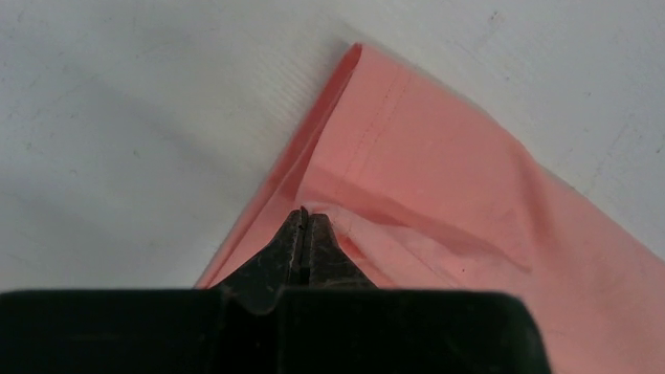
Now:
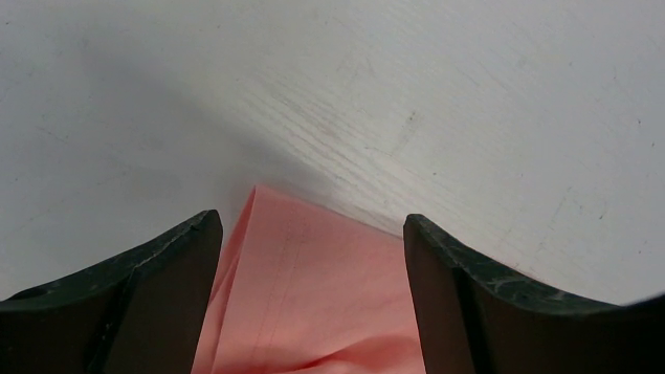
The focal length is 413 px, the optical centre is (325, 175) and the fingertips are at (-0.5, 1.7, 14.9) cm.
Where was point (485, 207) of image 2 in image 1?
[550, 122]
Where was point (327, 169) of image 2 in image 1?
[413, 49]
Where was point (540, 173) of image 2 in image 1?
[606, 96]
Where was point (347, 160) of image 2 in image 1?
[430, 48]
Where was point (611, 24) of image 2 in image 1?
out of view
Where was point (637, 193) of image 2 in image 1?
out of view
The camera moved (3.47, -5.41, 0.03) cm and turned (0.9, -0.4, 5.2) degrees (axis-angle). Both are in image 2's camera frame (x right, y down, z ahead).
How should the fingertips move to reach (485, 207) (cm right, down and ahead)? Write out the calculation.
Same point in image 1: (550, 122)
Lens distortion: small
Corrected for the turn = (550, 122) rotated by (-0.9, 0.4, -5.2) degrees = (548, 108)
Disparity in y = 108 - 207 = -99 px
Pixels from centre = 108 - 175 = -67 px
Depth = (focal length * move down - pixels from centre * move ahead) / disparity = (413 * (-5.41) - (-67) * 0.03) / (-99) = (-2234.33 - (-2.01)) / (-99) = -2232.32 / (-99) = 22.5 cm
Right of the camera = (x - centre x) * depth / focal length = (485 - 325) * 22.5 / 413 = 8.7 cm
Down from the camera = (y - centre y) * depth / focal length = (207 - 175) * 22.5 / 413 = 1.7 cm
From the fingertips = (right, down, depth) - fingertips = (8.7, 1.7, 22.5) - (-0.5, 1.7, 14.9) = (9.2, 0.0, 7.6) cm
Is that point where the fingertips would close? no
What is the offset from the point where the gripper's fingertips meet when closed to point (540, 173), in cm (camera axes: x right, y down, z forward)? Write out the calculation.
Same point in image 1: (606, 96)
Lens distortion: small
Corrected for the turn = (606, 96) rotated by (-0.9, 0.4, -5.2) degrees = (601, 77)
Disparity in y = 77 - 173 = -96 px
Pixels from centre = 77 - 175 = -98 px
Depth = (focal length * move down - pixels from centre * move ahead) / disparity = (413 * (-5.41) - (-98) * 0.03) / (-96) = (-2234.33 - (-2.94)) / (-96) = -2231.39 / (-96) = 23.2 cm
Right of the camera = (x - centre x) * depth / focal length = (540 - 325) * 23.2 / 413 = 12.1 cm
Down from the camera = (y - centre y) * depth / focal length = (173 - 175) * 23.2 / 413 = -0.1 cm
From the fingertips = (right, down, depth) - fingertips = (12.1, -0.1, 23.2) - (-0.5, 1.7, 14.9) = (12.6, -1.8, 8.3) cm
Is that point where the fingertips would close? no
